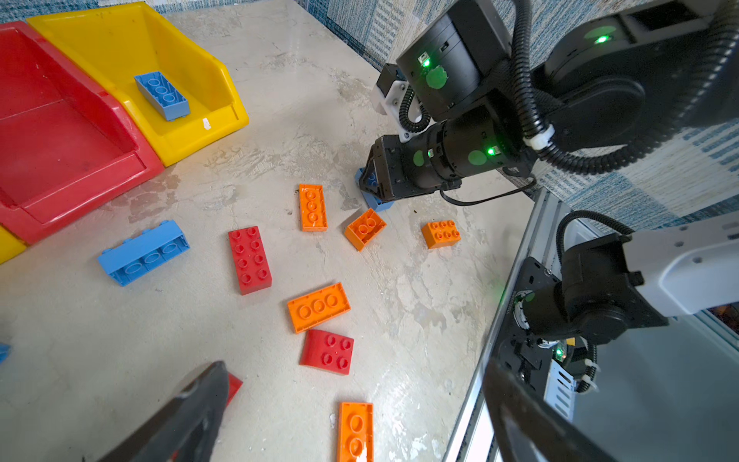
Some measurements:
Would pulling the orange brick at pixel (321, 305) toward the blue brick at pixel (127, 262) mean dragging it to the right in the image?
No
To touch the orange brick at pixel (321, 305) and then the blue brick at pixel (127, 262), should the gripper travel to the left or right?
Left
